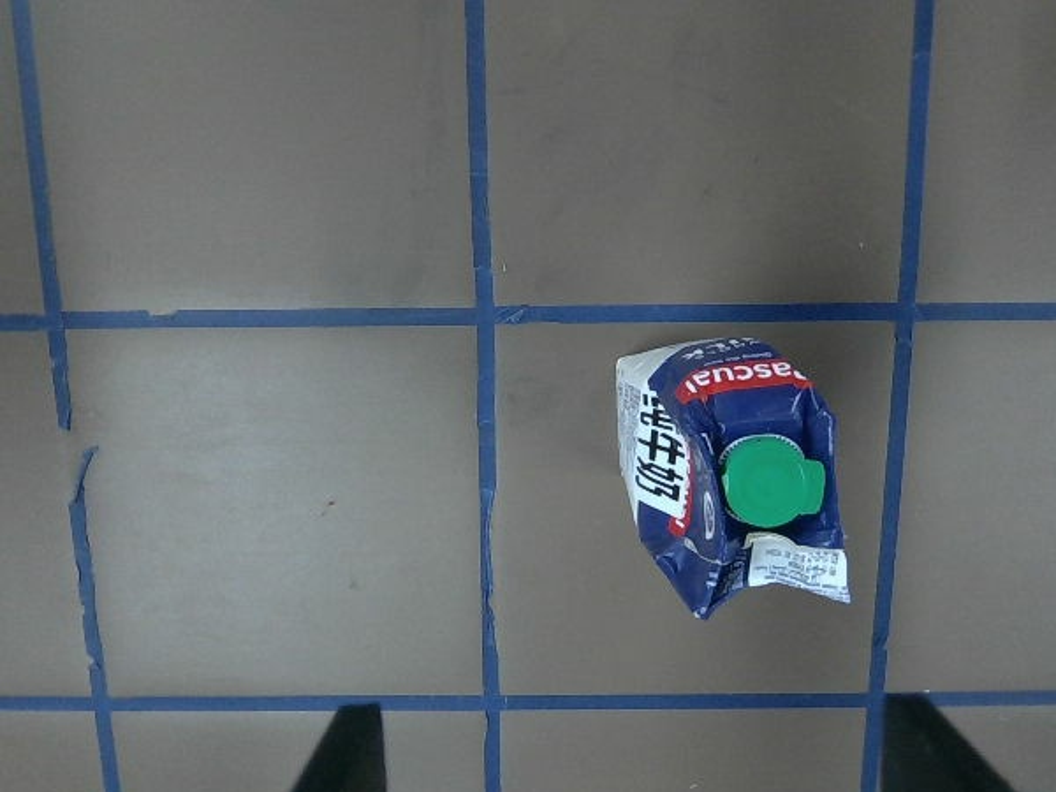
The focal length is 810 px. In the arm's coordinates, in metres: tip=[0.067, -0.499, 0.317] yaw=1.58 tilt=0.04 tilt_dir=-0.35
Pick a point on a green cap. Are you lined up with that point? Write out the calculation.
Green cap: at (771, 484)
Where the gripper would land: (597, 450)
Gap right in the picture ≈ 0.058 m
Gap up in the picture ≈ 0.019 m (measured parallel to the ground, though from here the point appears below the landing spot)
Picture right, in the arm's axes = (cos(yaw), sin(yaw)) = (cos(1.58), sin(1.58)) = (-0.009, 1.000)
Picture up, in the arm's axes = (-sin(yaw), cos(yaw)) = (-1.000, -0.009)
Move = gap right * picture right + gap up * picture up = 0.058 * (-0.009, 1.000) + 0.019 * (-1.000, -0.009) = (-0.020, 0.058) m
New position = tip + move = (0.067, -0.499) + (-0.020, 0.058) = (0.047, -0.441) m
Distance to move = sqrt((-0.020)^2 + 0.058^2) = 0.061 m
Lined up (within 0.02 m)? 0.061 >= 0.02, so no
